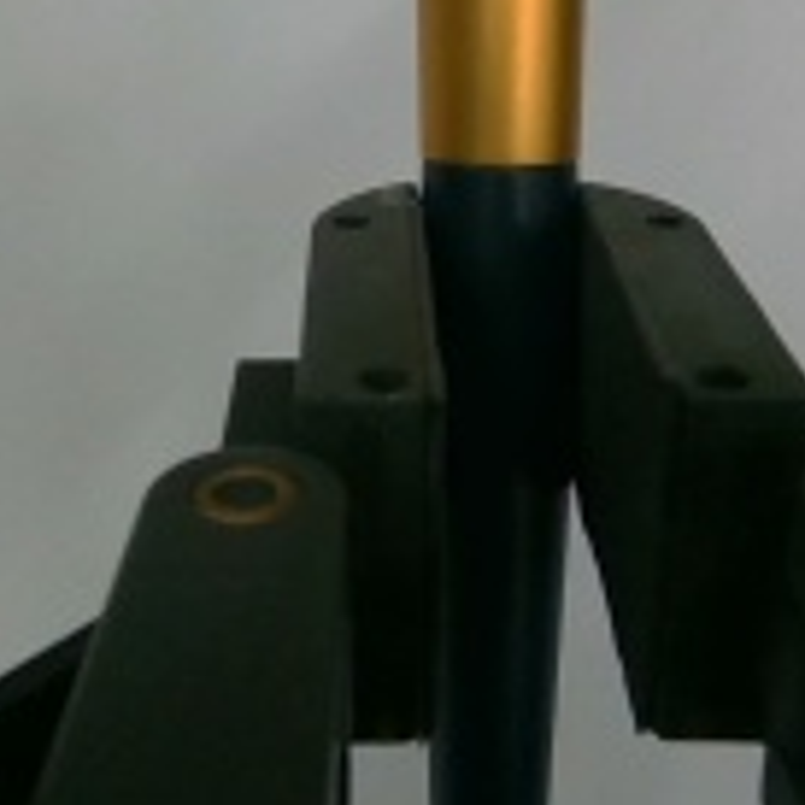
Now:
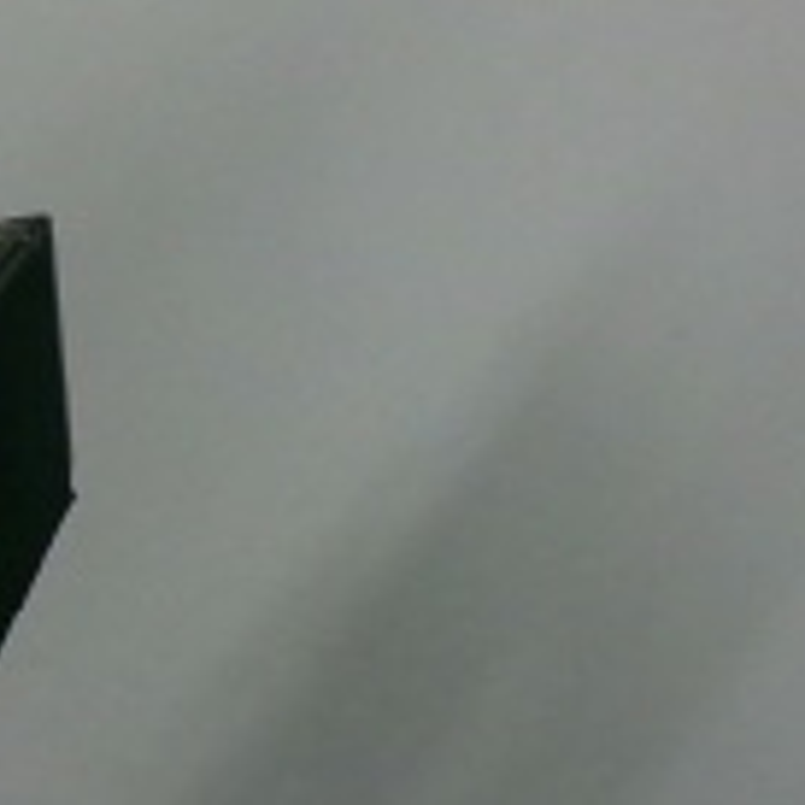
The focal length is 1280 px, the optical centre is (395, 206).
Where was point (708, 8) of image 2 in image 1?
out of view
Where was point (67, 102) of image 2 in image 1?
hidden
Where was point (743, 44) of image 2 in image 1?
out of view
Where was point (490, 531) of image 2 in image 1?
out of view
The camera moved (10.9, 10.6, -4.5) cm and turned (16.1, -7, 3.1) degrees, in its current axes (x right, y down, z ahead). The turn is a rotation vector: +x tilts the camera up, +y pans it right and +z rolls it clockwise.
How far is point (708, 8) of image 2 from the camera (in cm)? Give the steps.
Match in image 1: out of view, so can't triangulate
Depth ≈ 19.7 cm
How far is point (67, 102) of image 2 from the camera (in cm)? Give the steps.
Match in image 1: hidden, so can't triangulate
Depth ≈ 19.2 cm
